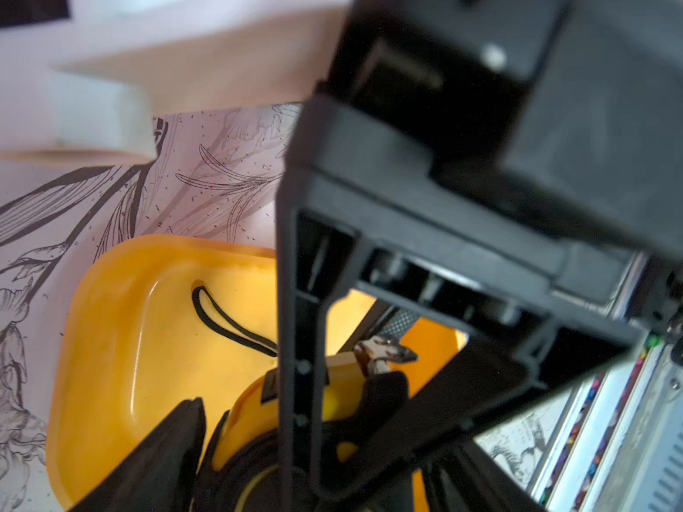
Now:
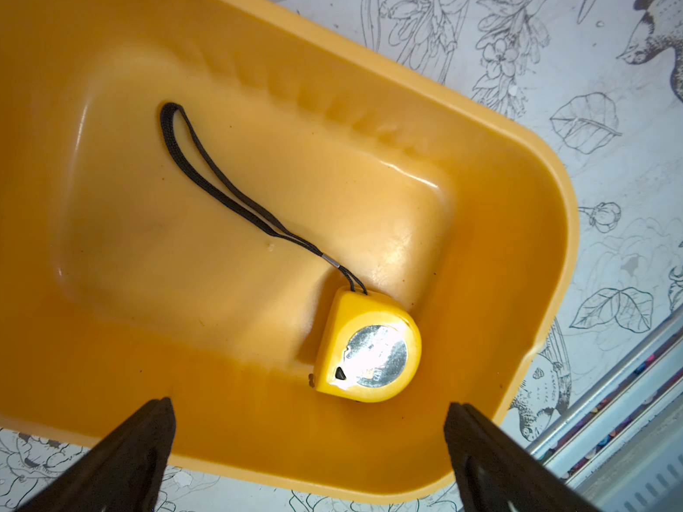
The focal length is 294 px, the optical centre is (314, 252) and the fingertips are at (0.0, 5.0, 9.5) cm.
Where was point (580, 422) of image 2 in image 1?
[562, 455]
